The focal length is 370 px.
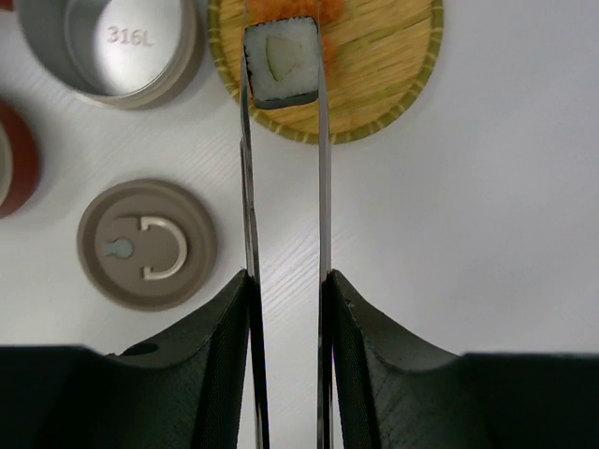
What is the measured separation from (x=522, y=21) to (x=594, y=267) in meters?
0.23

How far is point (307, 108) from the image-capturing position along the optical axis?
0.29m

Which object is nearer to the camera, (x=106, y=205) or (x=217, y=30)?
(x=217, y=30)

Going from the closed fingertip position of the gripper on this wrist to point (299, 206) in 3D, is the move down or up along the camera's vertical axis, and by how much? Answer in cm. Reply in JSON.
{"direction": "up", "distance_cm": 3.9}

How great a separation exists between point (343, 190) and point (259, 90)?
7.05 inches

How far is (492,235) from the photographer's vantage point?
0.34 m

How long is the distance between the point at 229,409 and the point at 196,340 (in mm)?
28

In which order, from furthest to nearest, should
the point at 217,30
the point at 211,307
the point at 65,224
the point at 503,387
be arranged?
the point at 65,224
the point at 217,30
the point at 211,307
the point at 503,387

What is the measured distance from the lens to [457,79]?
0.30m

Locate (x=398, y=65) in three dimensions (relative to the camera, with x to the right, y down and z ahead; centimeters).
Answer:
(7.9, -12.9, 29.0)

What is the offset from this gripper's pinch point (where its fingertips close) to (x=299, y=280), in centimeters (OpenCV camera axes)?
(0.3, 2.8, 18.9)

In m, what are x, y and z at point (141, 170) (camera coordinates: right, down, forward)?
(-0.135, -0.049, 0.314)

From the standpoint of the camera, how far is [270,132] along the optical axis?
31.0cm

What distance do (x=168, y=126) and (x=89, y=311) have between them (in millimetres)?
187

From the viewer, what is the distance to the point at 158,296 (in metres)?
0.33

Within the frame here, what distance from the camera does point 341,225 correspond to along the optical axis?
1.079ft

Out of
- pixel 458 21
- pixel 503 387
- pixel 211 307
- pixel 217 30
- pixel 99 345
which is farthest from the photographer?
pixel 99 345

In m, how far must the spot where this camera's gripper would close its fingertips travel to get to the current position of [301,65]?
0.09

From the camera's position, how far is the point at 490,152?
319 mm

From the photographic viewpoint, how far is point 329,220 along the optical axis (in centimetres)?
32.6

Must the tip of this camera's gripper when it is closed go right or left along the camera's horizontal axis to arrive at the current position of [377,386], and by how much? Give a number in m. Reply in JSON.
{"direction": "right", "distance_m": 0.017}

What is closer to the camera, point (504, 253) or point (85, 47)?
point (85, 47)

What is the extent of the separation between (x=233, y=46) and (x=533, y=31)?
0.25 meters

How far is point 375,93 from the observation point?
29.3 cm

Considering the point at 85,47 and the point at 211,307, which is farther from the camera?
the point at 85,47

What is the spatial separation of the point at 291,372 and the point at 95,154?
26.7cm

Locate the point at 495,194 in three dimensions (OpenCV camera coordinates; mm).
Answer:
(176, -30, 326)
